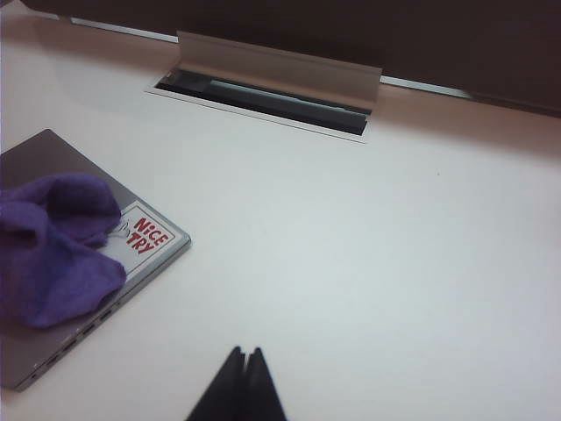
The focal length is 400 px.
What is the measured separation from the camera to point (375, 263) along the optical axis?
18.27 inches

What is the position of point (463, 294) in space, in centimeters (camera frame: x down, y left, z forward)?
(9.3, -19.4, 43.7)

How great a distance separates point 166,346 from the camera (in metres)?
0.411

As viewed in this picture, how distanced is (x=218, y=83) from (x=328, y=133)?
229 mm

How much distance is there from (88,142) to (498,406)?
2.042ft

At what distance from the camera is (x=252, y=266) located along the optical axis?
466mm

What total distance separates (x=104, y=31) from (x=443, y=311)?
0.825 m

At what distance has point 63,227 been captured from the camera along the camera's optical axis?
45.0 centimetres

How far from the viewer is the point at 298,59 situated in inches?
25.60

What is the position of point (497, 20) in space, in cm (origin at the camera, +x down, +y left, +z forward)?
(-24.5, -27.5, 51.9)

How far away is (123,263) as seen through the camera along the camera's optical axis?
45.0 centimetres

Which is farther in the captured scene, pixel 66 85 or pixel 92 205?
pixel 66 85

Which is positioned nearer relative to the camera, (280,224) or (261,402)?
(261,402)

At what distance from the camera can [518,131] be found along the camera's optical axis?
1.957 feet

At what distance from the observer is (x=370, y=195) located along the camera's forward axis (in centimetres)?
52.8

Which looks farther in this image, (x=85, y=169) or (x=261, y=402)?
(x=85, y=169)

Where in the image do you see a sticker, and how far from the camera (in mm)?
(146, 236), 474 mm

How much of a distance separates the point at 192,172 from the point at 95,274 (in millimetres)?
194
